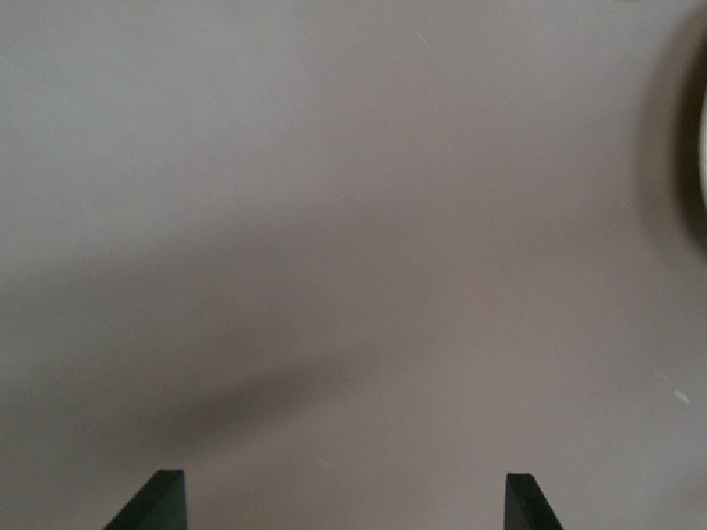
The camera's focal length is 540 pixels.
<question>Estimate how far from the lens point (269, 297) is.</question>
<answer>38.1 cm</answer>
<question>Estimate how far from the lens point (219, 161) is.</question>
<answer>35.7 cm</answer>
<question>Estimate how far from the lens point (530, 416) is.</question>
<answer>48.4 cm</answer>
